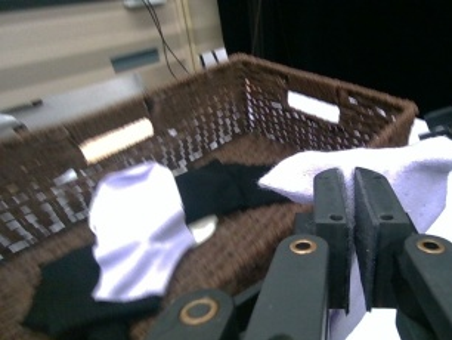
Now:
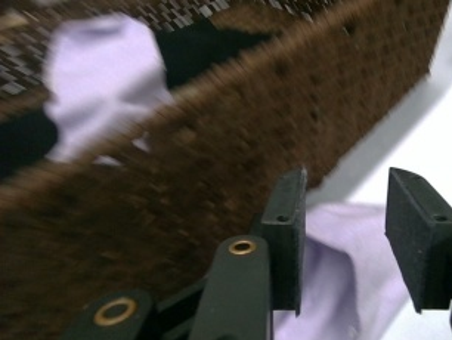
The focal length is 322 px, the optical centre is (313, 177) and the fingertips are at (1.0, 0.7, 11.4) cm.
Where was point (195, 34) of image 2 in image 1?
[205, 172]
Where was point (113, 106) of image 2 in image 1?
[144, 245]
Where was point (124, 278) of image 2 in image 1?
out of view
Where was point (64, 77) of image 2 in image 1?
[103, 220]
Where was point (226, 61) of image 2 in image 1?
[233, 195]
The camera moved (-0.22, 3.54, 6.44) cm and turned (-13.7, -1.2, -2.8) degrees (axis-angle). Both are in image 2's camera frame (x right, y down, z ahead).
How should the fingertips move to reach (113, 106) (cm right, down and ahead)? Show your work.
Same point in image 1: (144, 245)
Lens distortion: small
Corrected for the turn = (144, 245) rotated by (13.7, 1.2, 2.8) degrees = (154, 159)
Disparity in y = 159 - 106 = 53 px
Pixels from centre = 159 - 177 = -18 px
Depth = (focal length · move down - pixels from centre · move ahead) / disparity = (322 · 3.54 - (-18) · 6.44) / 53 = (1139.88 - (-115.92)) / 53 = 1255.8 / 53 = 23.7 cm
Right of the camera ≈ -14.9 cm
Down from the camera ≈ -5.3 cm
From the fingertips = (right, down, depth) - fingertips = (-14.9, -5.3, 23.7) - (1.0, 0.7, 11.4) = (-15.9, -6.0, 12.3) cm
Would closing now pinch that exact spot? no
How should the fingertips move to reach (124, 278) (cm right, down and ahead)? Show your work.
Same point in image 1: out of view, so can't triangulate
Depth by eye ≈ 13.1 cm
Right of the camera = (x - centre x) · depth / focal length = (124 - 313) · 13.1 / 322 = -7.7 cm
Down from the camera = (y - centre y) · depth / focal length = (278 - 177) · 13.1 / 322 = 4.1 cm
From the fingertips = (right, down, depth) - fingertips = (-7.7, 4.1, 13.1) - (1.0, 0.7, 11.4) = (-8.7, 3.4, 1.7) cm
Would closing now pinch that exact spot? no
